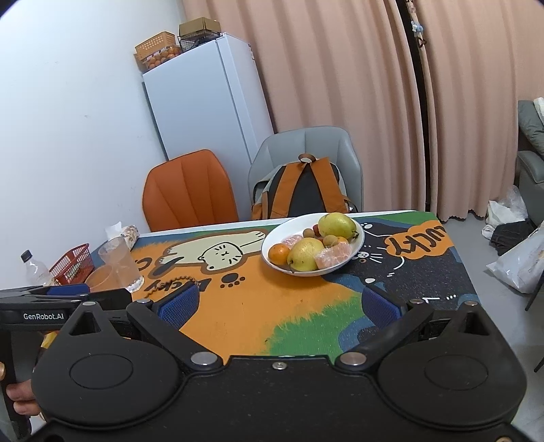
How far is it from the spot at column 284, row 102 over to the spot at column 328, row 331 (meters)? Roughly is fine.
about 1.5 m
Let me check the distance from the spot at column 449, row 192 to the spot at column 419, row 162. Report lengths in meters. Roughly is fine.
about 0.3 m
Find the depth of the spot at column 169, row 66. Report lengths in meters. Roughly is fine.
about 1.0 m
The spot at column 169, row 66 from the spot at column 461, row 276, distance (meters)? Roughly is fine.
about 1.4 m
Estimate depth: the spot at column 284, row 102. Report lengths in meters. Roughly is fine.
about 1.5 m
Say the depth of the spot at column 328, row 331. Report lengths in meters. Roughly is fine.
about 0.3 m
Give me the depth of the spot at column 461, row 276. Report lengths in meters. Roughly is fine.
about 0.3 m
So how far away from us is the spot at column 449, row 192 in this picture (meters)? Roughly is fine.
about 1.5 m
